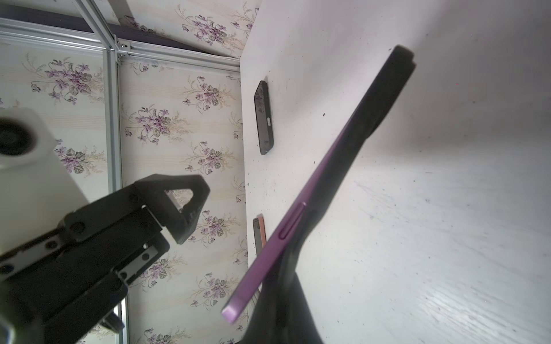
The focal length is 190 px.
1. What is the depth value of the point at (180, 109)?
67.4 cm
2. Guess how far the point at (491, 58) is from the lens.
10.7 cm
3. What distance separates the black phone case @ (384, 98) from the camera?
8.5 cm
